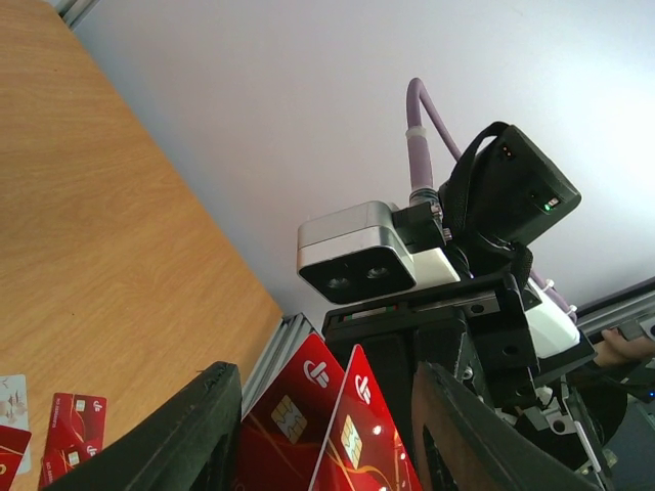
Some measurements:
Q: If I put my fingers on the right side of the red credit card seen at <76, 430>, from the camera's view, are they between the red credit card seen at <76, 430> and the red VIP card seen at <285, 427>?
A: Yes
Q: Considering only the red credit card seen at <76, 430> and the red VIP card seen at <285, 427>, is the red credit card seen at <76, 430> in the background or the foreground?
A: The background
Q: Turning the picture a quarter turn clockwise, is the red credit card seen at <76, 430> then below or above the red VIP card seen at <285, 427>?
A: Above
